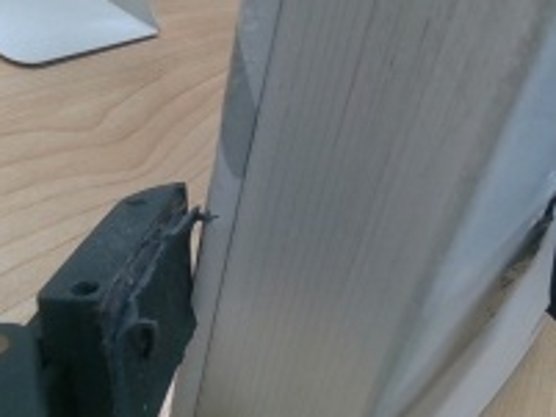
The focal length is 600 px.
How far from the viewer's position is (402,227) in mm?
70

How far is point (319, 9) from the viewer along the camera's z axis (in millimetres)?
65

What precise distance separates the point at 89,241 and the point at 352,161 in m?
0.035

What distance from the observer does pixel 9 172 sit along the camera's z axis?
0.645 feet

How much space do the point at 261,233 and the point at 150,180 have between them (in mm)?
146

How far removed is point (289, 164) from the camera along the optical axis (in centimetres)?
7.4

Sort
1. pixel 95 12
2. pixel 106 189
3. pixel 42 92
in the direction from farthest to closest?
pixel 95 12
pixel 42 92
pixel 106 189

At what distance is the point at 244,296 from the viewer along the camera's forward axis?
0.085 metres

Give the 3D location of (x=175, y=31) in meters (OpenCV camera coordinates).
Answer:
(-0.054, -0.094, 0.319)

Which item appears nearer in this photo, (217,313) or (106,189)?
(217,313)

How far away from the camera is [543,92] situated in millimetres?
63

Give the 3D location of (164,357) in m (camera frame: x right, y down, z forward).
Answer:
(-0.015, 0.020, 0.082)

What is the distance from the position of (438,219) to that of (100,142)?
0.591 feet

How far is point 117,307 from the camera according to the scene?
70mm

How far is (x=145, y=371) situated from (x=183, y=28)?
0.276 m

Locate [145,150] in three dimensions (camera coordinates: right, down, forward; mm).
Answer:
(-50, -22, 231)

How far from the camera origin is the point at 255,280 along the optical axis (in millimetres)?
83

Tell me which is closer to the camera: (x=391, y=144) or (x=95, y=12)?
(x=391, y=144)

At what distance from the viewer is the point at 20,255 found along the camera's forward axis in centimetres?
17.3

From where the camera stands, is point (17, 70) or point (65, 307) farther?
point (17, 70)

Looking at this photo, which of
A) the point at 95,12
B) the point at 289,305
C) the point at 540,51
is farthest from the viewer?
the point at 95,12

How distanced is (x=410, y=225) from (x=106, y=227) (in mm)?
40

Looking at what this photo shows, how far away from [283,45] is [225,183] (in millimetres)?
20
